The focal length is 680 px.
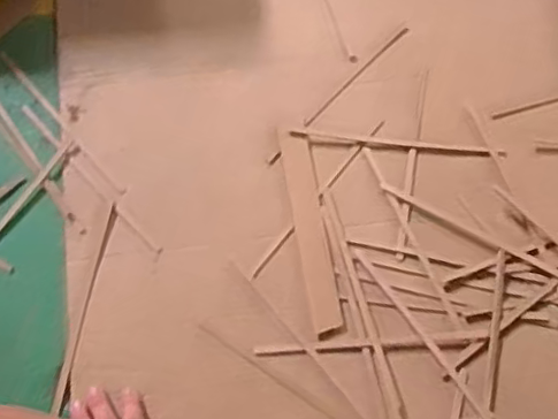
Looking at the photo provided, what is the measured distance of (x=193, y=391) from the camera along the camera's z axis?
68.3cm

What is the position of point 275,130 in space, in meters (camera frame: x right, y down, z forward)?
(-0.004, -0.089, 0.762)

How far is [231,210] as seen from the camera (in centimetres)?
73.8

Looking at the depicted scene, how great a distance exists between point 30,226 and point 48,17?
0.27 m

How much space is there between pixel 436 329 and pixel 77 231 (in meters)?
0.39

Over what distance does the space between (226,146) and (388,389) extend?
311 millimetres

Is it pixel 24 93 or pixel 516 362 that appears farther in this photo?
pixel 24 93

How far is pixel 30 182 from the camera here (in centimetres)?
74.3

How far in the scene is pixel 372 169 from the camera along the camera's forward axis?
0.75m

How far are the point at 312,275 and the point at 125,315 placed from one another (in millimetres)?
200

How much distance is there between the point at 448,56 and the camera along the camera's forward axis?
79.2 cm

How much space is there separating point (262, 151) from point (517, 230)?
0.28 meters

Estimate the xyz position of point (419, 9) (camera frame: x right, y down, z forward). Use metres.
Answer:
(0.167, -0.238, 0.814)

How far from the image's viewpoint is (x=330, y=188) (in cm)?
74.5

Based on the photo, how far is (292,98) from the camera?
0.78 metres

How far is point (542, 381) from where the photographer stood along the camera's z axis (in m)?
0.68

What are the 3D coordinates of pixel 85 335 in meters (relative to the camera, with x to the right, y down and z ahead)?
(-0.201, 0.131, 0.697)

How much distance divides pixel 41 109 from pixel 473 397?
563 mm

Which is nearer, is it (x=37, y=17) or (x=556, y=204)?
(x=556, y=204)

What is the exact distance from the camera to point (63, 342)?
27.33 inches

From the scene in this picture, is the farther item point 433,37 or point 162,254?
point 433,37
